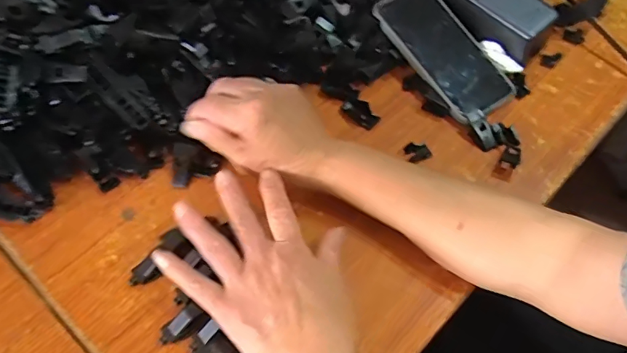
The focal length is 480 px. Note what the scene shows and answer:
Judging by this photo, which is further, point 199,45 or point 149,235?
point 199,45

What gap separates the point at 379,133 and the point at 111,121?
0.248 meters

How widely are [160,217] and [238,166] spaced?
8.6 centimetres

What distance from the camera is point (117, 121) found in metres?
0.466

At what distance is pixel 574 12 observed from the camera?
21.56 inches

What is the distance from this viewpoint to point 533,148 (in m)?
0.463

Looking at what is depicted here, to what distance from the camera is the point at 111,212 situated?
0.452 m

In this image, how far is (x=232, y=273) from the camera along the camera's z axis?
0.353 meters

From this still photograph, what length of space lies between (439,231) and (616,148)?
1047 mm

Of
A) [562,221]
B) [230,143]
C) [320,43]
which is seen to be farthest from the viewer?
[320,43]

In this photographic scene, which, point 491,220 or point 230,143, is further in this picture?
point 230,143

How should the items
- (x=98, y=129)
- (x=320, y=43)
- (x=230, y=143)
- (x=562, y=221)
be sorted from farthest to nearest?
(x=320, y=43) → (x=98, y=129) → (x=230, y=143) → (x=562, y=221)

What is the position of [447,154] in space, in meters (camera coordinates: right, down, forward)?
(0.134, -0.022, 0.466)

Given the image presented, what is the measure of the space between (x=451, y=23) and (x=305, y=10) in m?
0.161

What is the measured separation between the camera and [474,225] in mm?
363

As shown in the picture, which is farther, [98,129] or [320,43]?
[320,43]

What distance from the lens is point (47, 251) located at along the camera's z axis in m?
0.431

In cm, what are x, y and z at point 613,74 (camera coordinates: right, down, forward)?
(34.6, -11.8, 52.5)

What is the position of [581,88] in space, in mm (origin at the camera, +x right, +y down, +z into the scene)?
(302, -99, 514)

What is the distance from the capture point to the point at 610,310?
32.0 centimetres

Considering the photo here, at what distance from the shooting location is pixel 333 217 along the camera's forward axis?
16.91 inches

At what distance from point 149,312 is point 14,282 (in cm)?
11.6

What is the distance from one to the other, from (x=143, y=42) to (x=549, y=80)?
0.422m
